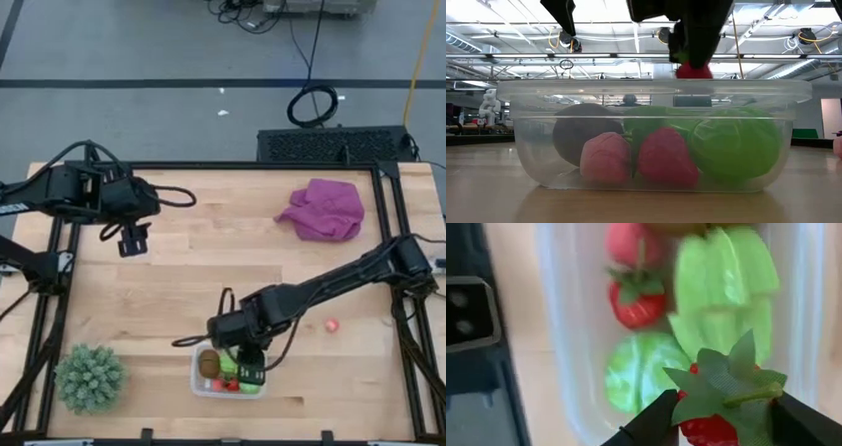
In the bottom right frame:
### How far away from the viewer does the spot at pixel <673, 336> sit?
0.166 m

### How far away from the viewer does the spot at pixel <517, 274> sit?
0.238 m

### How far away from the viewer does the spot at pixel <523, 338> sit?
0.248 m

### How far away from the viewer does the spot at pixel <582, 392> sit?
0.236 m

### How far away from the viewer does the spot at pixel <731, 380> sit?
0.089 m

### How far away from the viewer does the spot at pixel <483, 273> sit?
0.243 m

